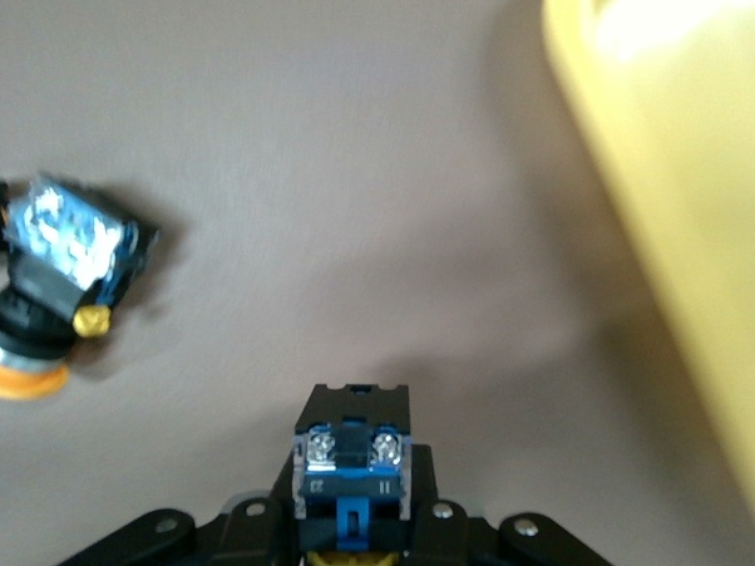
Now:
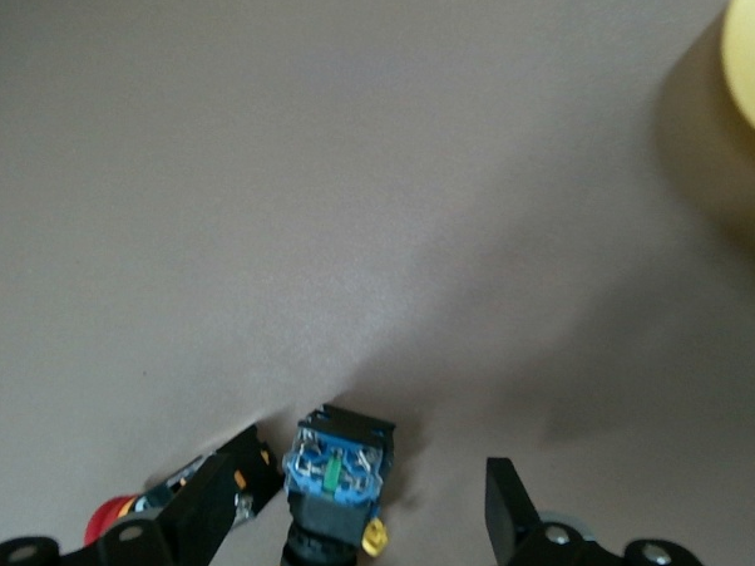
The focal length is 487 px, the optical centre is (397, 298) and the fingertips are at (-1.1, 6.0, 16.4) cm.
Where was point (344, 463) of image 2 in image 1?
[79, 231]
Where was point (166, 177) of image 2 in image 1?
out of view
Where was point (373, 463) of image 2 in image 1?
[112, 240]
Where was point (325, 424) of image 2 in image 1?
[75, 191]
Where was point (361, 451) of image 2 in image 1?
[102, 224]
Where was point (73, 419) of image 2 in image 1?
out of view
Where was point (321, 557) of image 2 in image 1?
[24, 319]
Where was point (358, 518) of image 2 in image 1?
[76, 292]
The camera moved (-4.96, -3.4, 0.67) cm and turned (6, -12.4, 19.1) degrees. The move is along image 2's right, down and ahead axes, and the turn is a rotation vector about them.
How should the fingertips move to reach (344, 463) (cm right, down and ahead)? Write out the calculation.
Match in image 1: (79, 231)
Lens distortion: small
With the camera's turn undone = (79, 231) rotated by (-6, 12.4, -19.1) degrees = (215, 366)
Shift in x = 215 − 344 = -129 px
Pixels from centre = 215 − 397 = -182 px
Depth = (focal length × move right − pixels from centre × move ahead) / shift = (487 × (-4.96) − (-182) × 0.67) / (-129) = (-2415.52 − (-121.94)) / (-129) = -2293.58 / (-129) = 17.8 cm
Right of the camera = (x − centre x) × depth / focal length = (344 − 397) × 17.8 / 487 = -1.9 cm
Down from the camera = (y − centre y) × depth / focal length = (463 − 298) × 17.8 / 487 = 6.0 cm
Offset = (right, down, depth) − fingertips = (-1.9, 6.0, 17.8) − (-1.1, 6.0, 16.4) = (-0.8, 0.0, 1.4) cm
Would the fingertips close on that exact spot? maybe
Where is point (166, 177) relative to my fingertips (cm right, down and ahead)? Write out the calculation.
Match in image 1: out of view, so can't triangulate
Estimated depth ≈ 21.0 cm
Right of the camera = (x − centre x) × depth / focal length = (166 − 397) × 21.0 / 487 = -10.0 cm
Down from the camera = (y − centre y) × depth / focal length = (177 − 298) × 21.0 / 487 = -5.2 cm
Offset = (right, down, depth) − fingertips = (-10.0, -5.2, 21.0) − (-1.1, 6.0, 16.4) = (-8.9, -11.2, 4.6) cm
Would the fingertips close on that exact spot? no
